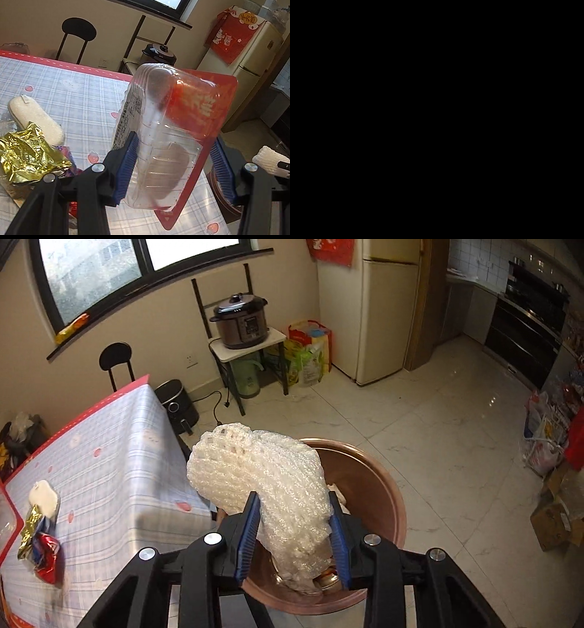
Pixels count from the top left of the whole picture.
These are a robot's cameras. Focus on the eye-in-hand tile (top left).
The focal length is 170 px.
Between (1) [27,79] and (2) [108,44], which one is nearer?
(1) [27,79]

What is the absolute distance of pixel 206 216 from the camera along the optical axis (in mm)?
309

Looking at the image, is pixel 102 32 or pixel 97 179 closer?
pixel 97 179

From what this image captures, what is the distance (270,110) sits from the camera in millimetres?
2611

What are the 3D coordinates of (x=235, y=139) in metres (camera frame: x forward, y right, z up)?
(2.030, 1.175, -0.332)

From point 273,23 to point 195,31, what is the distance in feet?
2.73

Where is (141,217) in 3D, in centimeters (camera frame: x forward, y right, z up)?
(29.6, -1.5, -19.6)

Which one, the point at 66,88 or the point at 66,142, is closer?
the point at 66,142

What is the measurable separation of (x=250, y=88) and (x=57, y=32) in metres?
1.97

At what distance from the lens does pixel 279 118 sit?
246.7 centimetres

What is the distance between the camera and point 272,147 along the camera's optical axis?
226.7 centimetres

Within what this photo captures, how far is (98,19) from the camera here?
3.831ft

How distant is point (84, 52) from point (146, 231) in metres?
1.41

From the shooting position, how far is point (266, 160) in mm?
361

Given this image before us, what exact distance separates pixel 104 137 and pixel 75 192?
348mm

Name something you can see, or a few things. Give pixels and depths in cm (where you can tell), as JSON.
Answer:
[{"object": "gold foil wrapper", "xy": [26, 156]}, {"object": "checked tablecloth", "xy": [62, 87], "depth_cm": 47.1}, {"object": "clear plastic clamshell box", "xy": [171, 109]}]

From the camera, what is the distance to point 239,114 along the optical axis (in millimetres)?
1849

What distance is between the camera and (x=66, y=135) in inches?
14.45
